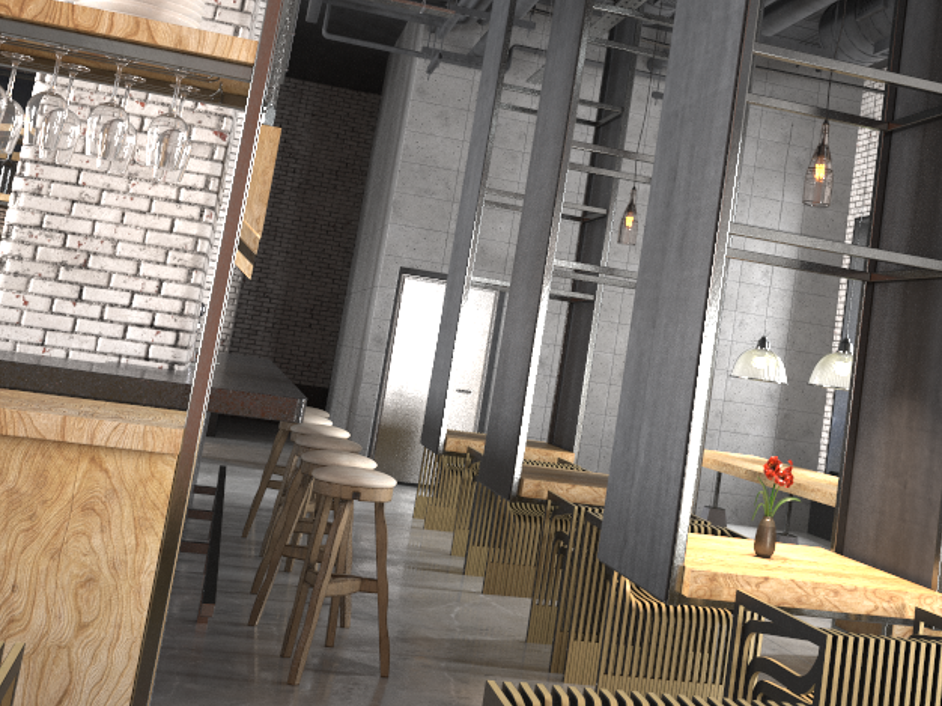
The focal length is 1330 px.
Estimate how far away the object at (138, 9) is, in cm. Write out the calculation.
Edges: (79, 0), (201, 15)
Real size ≈ 34.4 cm
Size in pixels = sqrt((201 - 79)^2 + (15 - 0)^2) = 123 px
Distance = focal length * real size / size in pixels = 1330 * 34.4 / 123 = 372.0 cm
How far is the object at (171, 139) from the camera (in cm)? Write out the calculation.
Edges: (176, 83), (171, 183)
Real size ≈ 28.2 cm
Size in pixels = sqrt((176 - 171)^2 + (183 - 83)^2) = 100 px
Distance = focal length * real size / size in pixels = 1330 * 28.2 / 100 = 375.1 cm
